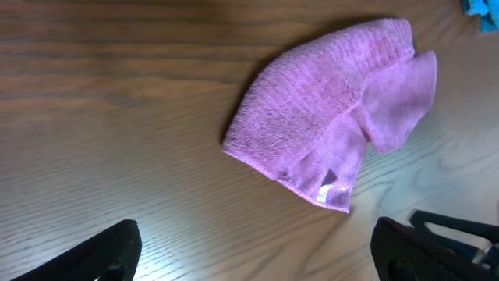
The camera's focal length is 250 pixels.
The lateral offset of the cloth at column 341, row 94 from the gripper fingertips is 90 mm right.
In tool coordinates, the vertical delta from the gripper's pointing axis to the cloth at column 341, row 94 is 4 mm up.
